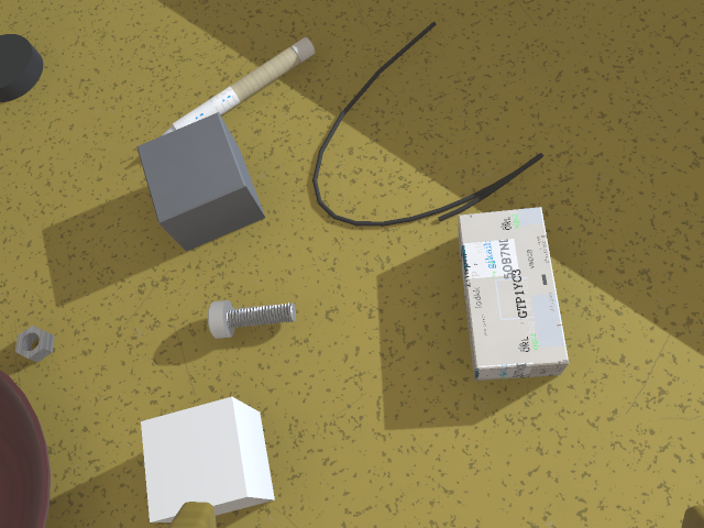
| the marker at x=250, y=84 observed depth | 44.4 cm |
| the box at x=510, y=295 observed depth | 33.5 cm |
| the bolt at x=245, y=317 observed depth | 37.0 cm |
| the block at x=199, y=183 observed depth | 37.8 cm |
